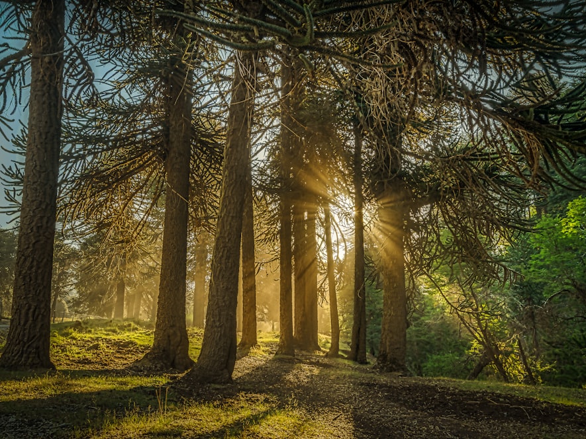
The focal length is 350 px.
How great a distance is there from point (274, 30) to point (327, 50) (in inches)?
16.5

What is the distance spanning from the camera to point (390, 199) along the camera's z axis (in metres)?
10.4

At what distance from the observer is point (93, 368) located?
7.60 m

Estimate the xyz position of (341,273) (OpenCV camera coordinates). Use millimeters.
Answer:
(1941, 2130, 13904)

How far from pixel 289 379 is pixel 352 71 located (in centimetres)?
698

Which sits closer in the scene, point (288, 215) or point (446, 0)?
point (446, 0)

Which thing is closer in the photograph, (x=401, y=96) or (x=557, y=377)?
(x=401, y=96)

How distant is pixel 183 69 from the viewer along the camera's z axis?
27.6ft

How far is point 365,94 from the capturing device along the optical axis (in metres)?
4.04

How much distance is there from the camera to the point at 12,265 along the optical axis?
31.1 metres

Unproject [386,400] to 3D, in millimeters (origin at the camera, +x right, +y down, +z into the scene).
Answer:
(1716, 3323, 6450)

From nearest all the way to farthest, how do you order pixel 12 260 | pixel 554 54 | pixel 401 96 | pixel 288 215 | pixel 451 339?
pixel 401 96 < pixel 554 54 < pixel 288 215 < pixel 451 339 < pixel 12 260

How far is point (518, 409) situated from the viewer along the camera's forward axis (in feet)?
18.7

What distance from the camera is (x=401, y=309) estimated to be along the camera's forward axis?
10225mm

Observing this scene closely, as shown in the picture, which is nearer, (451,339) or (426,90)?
(426,90)

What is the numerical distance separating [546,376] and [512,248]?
587 cm

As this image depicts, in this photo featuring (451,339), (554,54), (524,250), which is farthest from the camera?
(451,339)

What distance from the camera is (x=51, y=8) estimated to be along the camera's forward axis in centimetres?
707

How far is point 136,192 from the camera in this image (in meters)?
10.2

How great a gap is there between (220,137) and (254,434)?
788 centimetres

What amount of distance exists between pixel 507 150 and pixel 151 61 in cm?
693

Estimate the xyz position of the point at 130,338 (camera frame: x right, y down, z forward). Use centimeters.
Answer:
(-544, 401, 1196)

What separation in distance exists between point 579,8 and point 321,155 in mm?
6820
